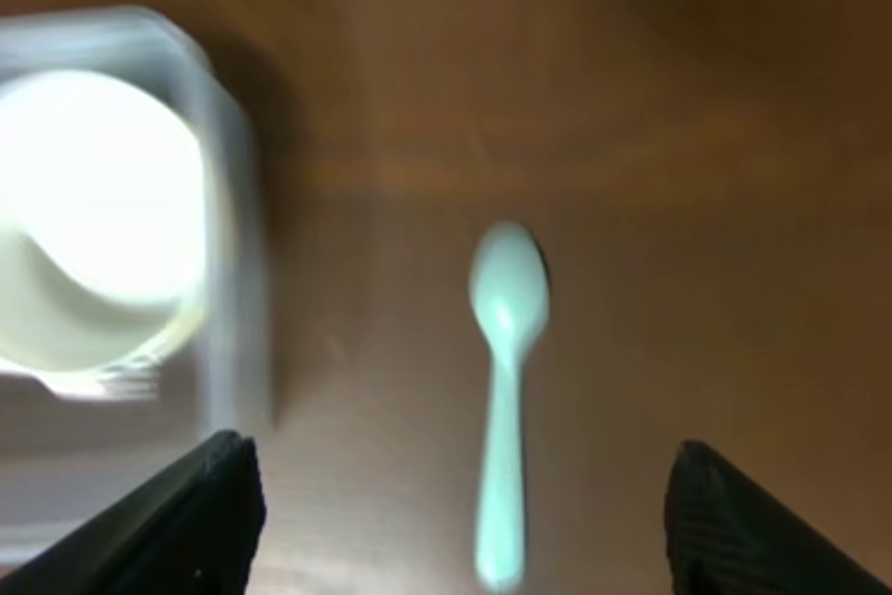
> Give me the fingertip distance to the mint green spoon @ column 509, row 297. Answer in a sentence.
It's 24.3 cm.
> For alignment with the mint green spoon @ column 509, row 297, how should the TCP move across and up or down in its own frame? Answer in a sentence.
It's 2.4 cm right and 9.8 cm down in the gripper's frame.
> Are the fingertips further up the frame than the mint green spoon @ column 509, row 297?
No.
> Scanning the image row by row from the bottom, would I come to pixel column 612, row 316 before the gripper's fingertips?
No.
